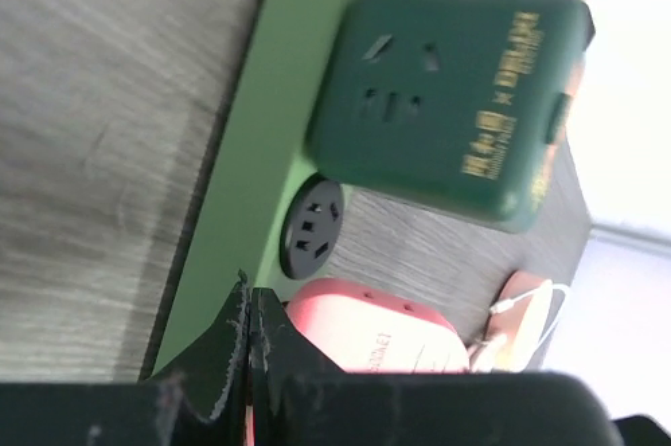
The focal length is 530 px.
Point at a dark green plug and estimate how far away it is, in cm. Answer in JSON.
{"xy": [441, 110], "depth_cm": 13.5}
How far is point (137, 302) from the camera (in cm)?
16.8
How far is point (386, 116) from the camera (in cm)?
14.3
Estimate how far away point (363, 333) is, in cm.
15.1
